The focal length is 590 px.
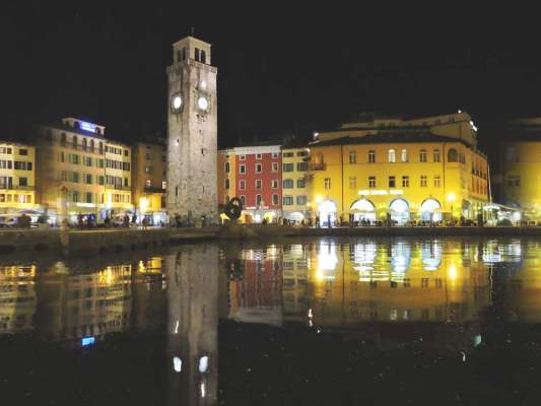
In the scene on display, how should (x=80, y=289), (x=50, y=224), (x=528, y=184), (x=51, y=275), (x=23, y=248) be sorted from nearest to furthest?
1. (x=80, y=289)
2. (x=51, y=275)
3. (x=23, y=248)
4. (x=50, y=224)
5. (x=528, y=184)

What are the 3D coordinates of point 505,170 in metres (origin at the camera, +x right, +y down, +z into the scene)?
(29.82, -4.18, 73.95)

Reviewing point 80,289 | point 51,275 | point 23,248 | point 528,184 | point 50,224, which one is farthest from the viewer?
point 528,184

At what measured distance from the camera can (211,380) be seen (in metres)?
6.68

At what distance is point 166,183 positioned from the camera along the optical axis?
256 feet

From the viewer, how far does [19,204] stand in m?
70.3

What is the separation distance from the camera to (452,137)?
223 feet

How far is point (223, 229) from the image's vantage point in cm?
5482

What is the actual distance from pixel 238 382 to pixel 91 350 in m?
2.70

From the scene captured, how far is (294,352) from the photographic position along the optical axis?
796 cm

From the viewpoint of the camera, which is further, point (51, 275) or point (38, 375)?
point (51, 275)

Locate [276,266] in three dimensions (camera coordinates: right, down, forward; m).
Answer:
(0.24, 2.42, 22.62)

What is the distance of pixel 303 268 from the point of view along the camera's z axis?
21.3 metres

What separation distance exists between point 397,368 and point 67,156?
236ft

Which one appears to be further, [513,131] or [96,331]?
[513,131]

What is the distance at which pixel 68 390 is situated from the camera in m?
6.45

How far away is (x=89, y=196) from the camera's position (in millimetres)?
77606

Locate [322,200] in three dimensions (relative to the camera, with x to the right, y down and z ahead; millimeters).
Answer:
(6173, -303, 70320)

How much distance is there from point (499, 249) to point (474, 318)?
2538 centimetres

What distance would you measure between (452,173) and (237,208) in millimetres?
25078

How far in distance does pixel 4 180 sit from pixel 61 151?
23.5 feet

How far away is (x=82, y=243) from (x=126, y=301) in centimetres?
2007

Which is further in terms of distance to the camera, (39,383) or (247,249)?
(247,249)
